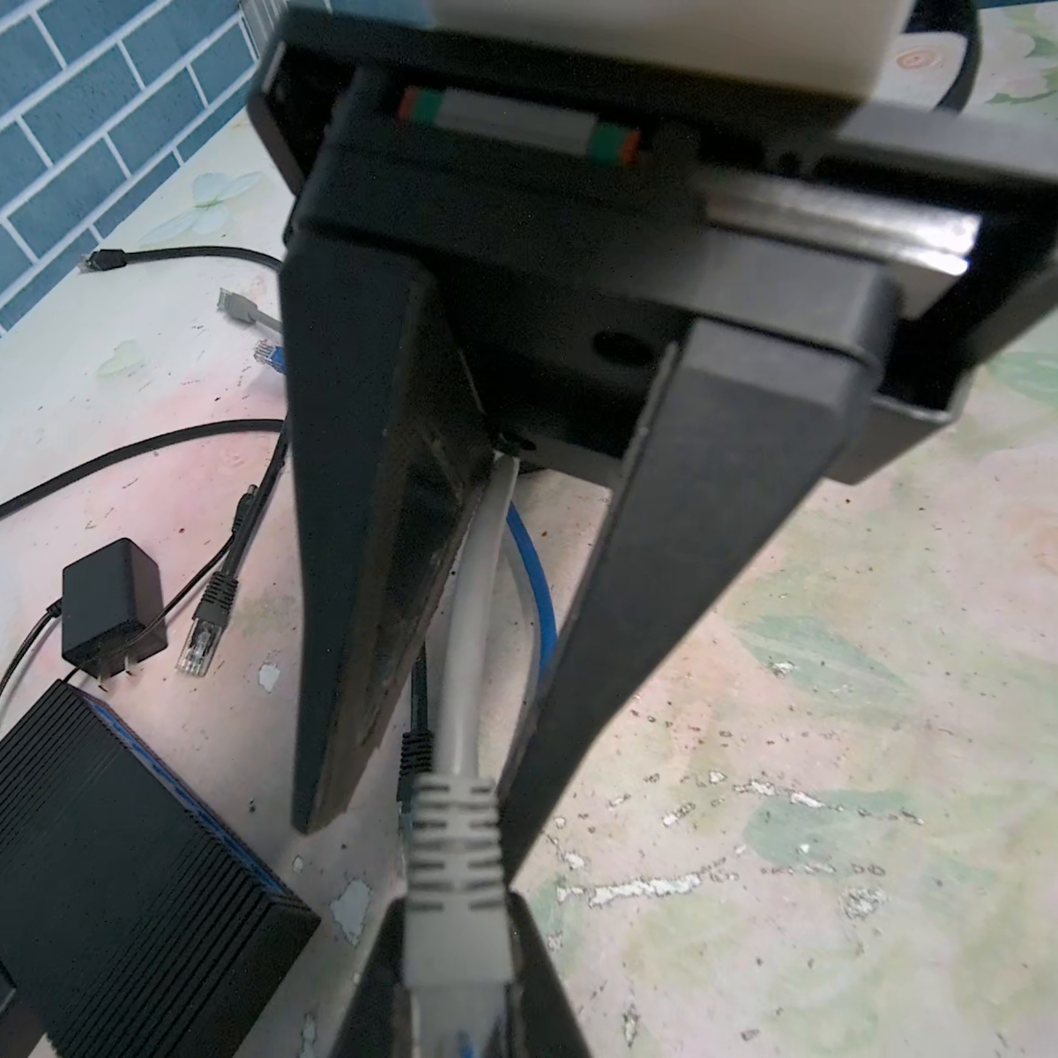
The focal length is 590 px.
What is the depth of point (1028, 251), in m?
0.061
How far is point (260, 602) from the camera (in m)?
0.275
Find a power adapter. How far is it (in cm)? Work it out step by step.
Pixel: (113, 582)
Endpoints: (103, 547), (117, 672)
Span in the image = √((117 - 103)² + (672 - 547)²) = 126 px
Actual span ≈ 5.5 cm
Depth = focal length · actual span / span in the image = 590 · 5.5 / 126 = 25.8 cm
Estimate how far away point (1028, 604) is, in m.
0.196
